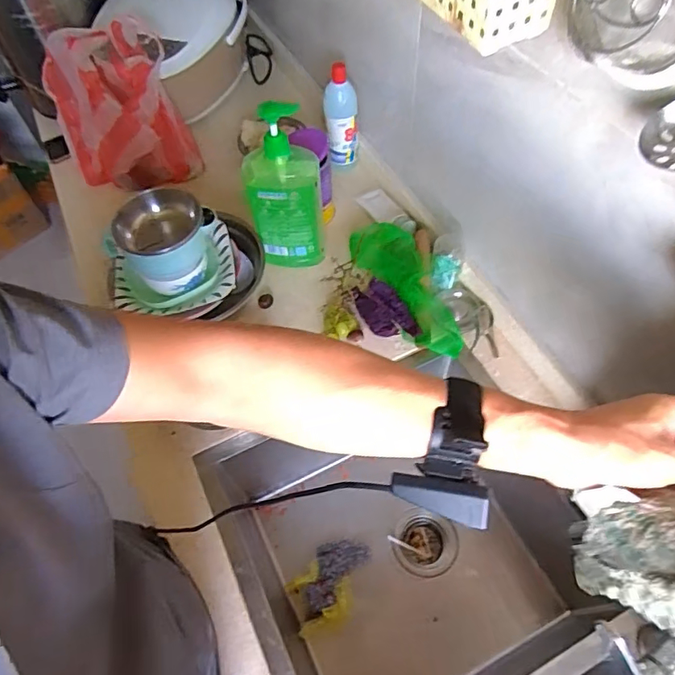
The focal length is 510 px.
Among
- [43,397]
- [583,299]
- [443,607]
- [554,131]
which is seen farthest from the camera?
[443,607]

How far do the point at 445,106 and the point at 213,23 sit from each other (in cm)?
56.6

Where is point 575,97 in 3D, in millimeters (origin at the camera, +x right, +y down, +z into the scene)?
(241, -243, 515)

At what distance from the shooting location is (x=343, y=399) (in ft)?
1.14

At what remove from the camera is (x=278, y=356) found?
347mm

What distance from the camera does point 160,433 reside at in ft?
2.40

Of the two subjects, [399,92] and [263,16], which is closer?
[399,92]

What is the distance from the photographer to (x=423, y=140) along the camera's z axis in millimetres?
931

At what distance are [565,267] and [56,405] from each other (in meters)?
0.61

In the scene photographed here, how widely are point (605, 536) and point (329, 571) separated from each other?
54.8 cm

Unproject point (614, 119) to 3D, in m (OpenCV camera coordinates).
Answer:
(0.265, -0.208, 0.486)

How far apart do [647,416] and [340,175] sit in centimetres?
80.2

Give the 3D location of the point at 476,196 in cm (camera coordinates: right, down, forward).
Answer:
(22.5, -22.7, 82.1)

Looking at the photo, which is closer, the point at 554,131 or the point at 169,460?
the point at 554,131

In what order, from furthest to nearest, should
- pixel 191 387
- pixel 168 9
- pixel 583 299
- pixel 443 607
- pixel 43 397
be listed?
pixel 168 9
pixel 443 607
pixel 583 299
pixel 191 387
pixel 43 397

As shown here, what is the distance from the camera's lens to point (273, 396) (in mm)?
351

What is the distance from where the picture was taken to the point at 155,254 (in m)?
0.68

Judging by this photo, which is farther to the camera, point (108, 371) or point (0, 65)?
point (0, 65)

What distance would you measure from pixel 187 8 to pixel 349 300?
735 millimetres

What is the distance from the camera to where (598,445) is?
0.33 metres

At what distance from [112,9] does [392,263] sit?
787 mm

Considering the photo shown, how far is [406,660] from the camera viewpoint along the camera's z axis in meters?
0.75

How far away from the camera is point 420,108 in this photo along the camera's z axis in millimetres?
879
